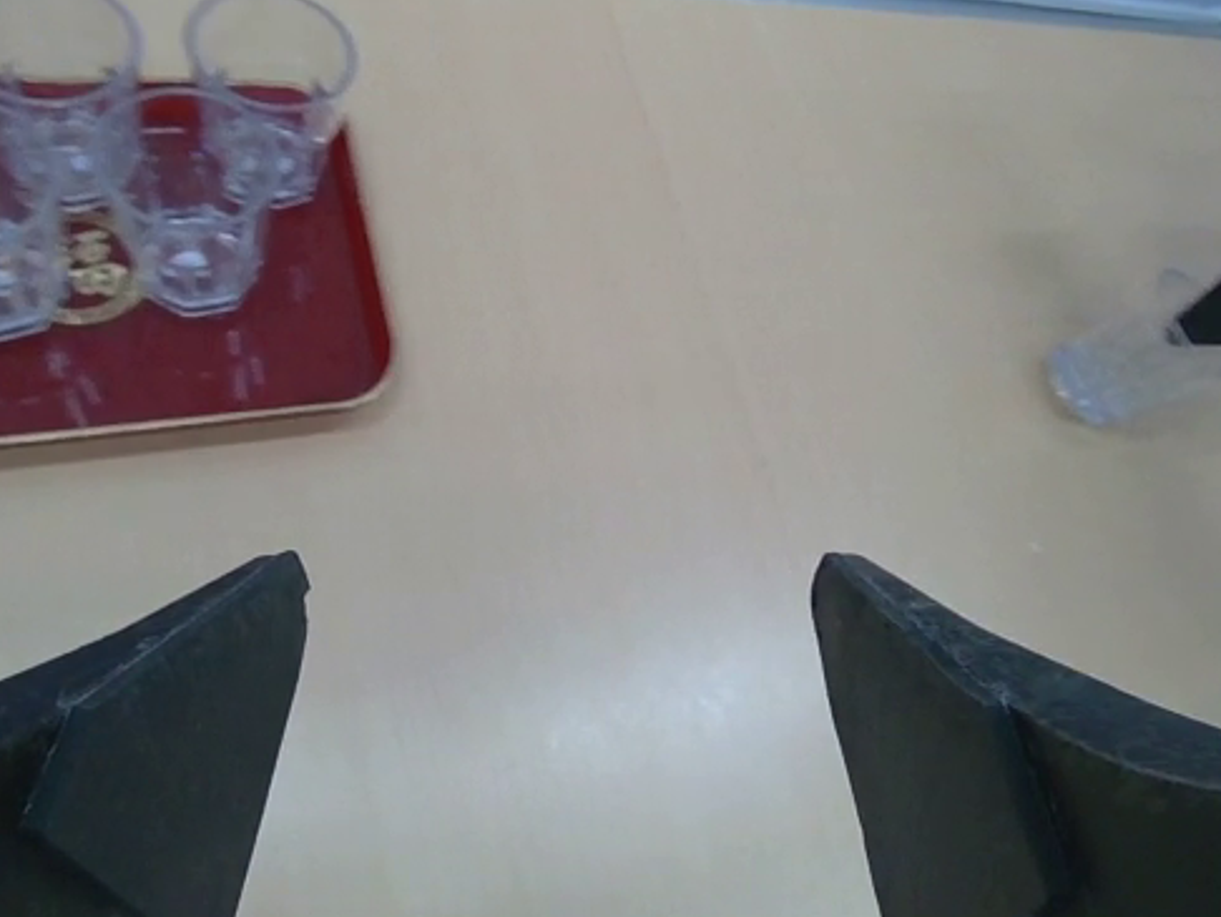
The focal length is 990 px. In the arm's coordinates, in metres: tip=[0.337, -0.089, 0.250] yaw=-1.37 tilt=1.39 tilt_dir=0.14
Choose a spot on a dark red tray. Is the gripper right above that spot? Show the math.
Dark red tray: at (124, 365)
Where the gripper would land: (380, 809)
Offset right in the image ≈ -0.117 m
Offset up in the image ≈ 0.159 m
Image right, in the arm's axes = (cos(yaw), sin(yaw)) = (cos(-1.37), sin(-1.37)) = (0.199, -0.980)
Image up, in the arm's axes = (-sin(yaw), cos(yaw)) = (0.980, 0.199)
Move = offset right * image right + offset up * image up = -0.117 * (0.199, -0.980) + 0.159 * (0.980, 0.199) = (0.133, 0.146) m
Target = tip + move = (0.337, -0.089) + (0.133, 0.146) = (0.470, 0.057) m
Length of the move = sqrt(0.133^2 + 0.146^2) = 0.197 m
Lined up (within 0.02 m)? 0.197 >= 0.02, so no
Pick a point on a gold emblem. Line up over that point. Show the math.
Gold emblem: at (106, 290)
Where the gripper would land: (380, 809)
Offset right in the image ≈ -0.130 m
Offset up in the image ≈ 0.193 m
Image right, in the arm's axes = (cos(yaw), sin(yaw)) = (cos(-1.37), sin(-1.37)) = (0.199, -0.980)
Image up, in the arm's axes = (-sin(yaw), cos(yaw)) = (0.980, 0.199)
Move = offset right * image right + offset up * image up = -0.130 * (0.199, -0.980) + 0.193 * (0.980, 0.199) = (0.163, 0.166) m
Target = tip + move = (0.337, -0.089) + (0.163, 0.166) = (0.500, 0.077) m
Length of the move = sqrt(0.163^2 + 0.166^2) = 0.233 m
Already lined up (within 0.02 m)? 0.233 >= 0.02, so no
